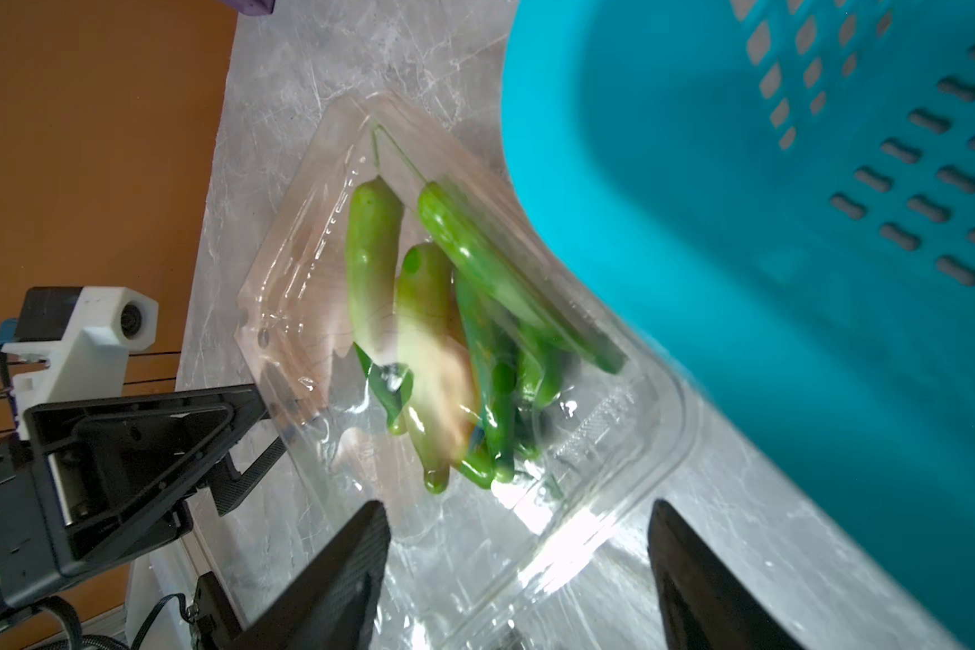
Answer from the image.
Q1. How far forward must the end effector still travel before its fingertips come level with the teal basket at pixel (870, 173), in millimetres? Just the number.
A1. 56

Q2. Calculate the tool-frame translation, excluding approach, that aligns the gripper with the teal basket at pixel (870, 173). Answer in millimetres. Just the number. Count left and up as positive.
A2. -106, 71

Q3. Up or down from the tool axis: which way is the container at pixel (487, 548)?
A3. down

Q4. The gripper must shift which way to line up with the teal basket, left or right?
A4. right

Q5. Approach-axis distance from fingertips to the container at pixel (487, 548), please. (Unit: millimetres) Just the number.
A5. 59

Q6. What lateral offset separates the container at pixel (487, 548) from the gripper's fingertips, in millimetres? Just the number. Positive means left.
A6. 16

